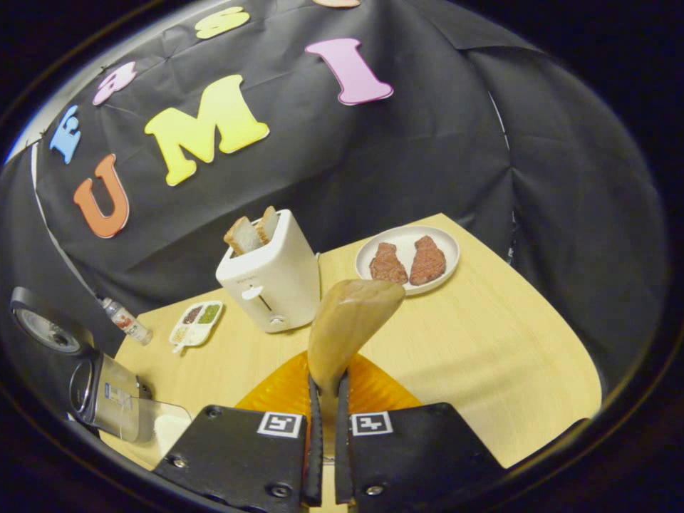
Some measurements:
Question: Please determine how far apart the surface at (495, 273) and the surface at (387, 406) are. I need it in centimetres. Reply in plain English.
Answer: The surface at (495, 273) and the surface at (387, 406) sit about 35.9 cm from each other.

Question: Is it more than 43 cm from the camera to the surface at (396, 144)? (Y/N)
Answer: Y.

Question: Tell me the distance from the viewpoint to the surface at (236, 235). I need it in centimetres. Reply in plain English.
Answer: The camera sees the surface at (236, 235) at a depth of 38.2 cm.

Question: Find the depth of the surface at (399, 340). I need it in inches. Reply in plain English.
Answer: The z-distance from the camera to the surface at (399, 340) is 12.0 in.

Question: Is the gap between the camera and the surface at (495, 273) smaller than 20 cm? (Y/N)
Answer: N.

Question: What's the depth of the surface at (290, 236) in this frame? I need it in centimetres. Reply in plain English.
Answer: The surface at (290, 236) appears at a camera distance of 39.0 cm.

